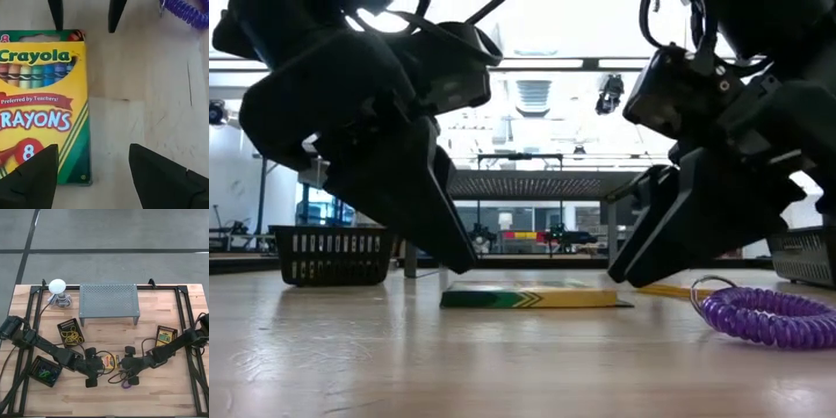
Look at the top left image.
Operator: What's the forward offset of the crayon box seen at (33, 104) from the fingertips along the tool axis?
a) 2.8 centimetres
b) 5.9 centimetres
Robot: a
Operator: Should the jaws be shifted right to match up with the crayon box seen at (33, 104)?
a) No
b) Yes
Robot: a
